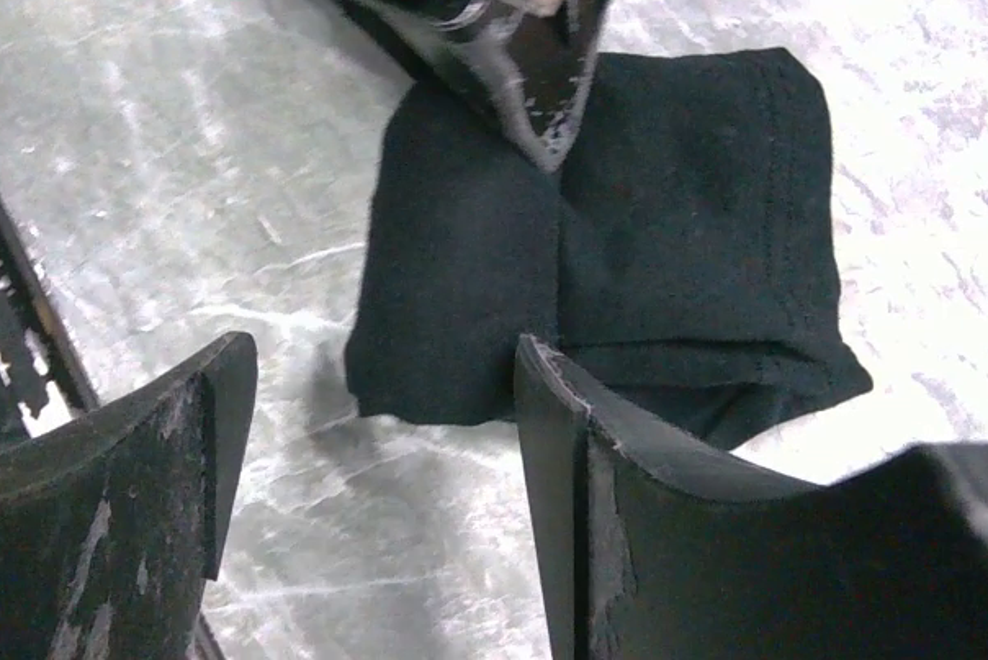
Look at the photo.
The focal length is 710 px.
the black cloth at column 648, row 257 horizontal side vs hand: Right
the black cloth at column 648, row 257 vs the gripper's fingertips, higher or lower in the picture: Higher
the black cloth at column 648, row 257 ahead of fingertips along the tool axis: 4 centimeters
